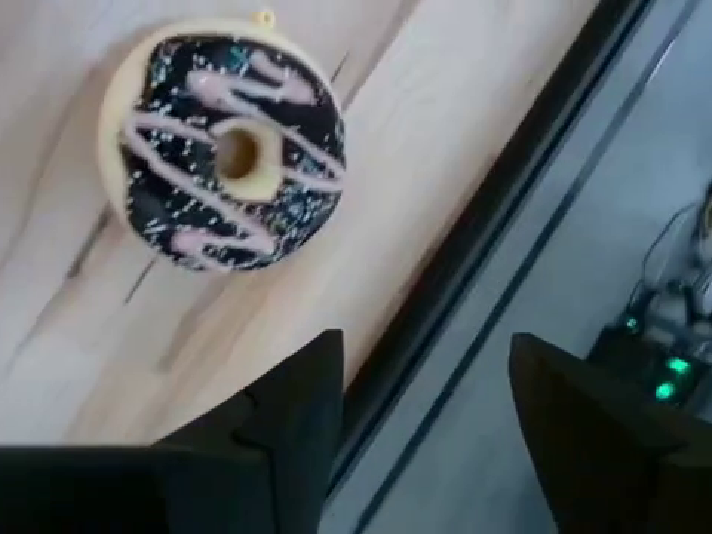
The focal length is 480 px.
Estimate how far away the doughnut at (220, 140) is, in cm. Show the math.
True size ≈ 7.5 cm
Opposite edges: (96, 150), (342, 139)
Apparent size = √((342 - 96)² + (150 - 139)²) = 246 px
Distance = focal length · true size / apparent size = 480 · 7.5 / 246 = 14.6 cm
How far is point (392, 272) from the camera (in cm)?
24.7
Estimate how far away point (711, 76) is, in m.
2.315
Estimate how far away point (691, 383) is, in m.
2.263
